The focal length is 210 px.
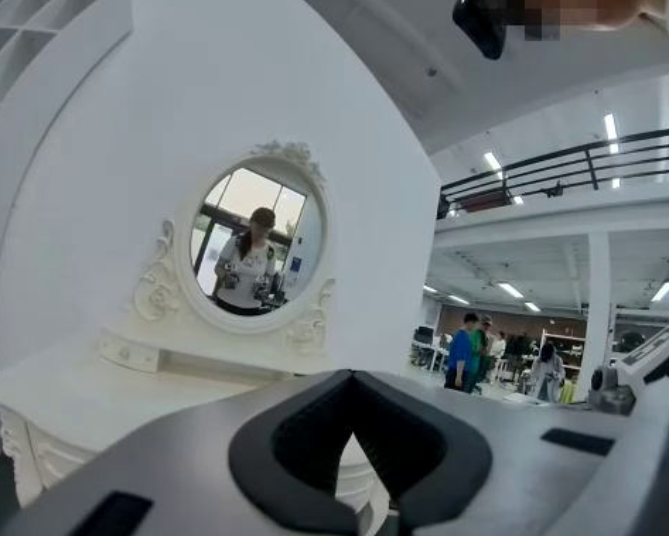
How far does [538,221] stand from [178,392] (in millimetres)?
3419

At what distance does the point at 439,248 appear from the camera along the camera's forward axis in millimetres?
3316

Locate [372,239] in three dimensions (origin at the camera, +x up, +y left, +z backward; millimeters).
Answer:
(128, -171, -946)

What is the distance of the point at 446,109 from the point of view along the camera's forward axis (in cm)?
346.4

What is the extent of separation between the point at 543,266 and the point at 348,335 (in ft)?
13.94

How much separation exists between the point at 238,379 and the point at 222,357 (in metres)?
0.12

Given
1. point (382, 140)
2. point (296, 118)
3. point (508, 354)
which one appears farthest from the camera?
point (508, 354)

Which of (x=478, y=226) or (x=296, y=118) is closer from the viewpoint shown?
(x=296, y=118)

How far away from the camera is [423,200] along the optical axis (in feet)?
3.79

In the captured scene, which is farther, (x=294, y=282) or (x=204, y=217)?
(x=294, y=282)

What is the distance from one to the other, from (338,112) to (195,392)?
115.9 cm

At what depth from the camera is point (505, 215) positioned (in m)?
2.30

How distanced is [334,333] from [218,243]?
21.29 inches

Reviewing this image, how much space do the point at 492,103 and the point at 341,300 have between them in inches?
189.36

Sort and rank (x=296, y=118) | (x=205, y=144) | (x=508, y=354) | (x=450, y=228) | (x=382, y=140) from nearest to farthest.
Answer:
(x=205, y=144) < (x=296, y=118) < (x=382, y=140) < (x=450, y=228) < (x=508, y=354)

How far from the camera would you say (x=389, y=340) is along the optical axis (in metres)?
1.00

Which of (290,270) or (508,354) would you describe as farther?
(508,354)

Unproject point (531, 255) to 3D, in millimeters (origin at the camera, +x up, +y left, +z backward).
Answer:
(208, -3152, -2647)

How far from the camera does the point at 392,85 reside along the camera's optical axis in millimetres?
3490

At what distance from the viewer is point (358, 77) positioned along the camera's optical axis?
0.93 m

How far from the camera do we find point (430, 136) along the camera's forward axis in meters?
4.04

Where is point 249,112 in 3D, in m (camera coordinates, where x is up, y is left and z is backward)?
(0.569, 0.322, -0.668)

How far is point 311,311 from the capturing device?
0.78 metres
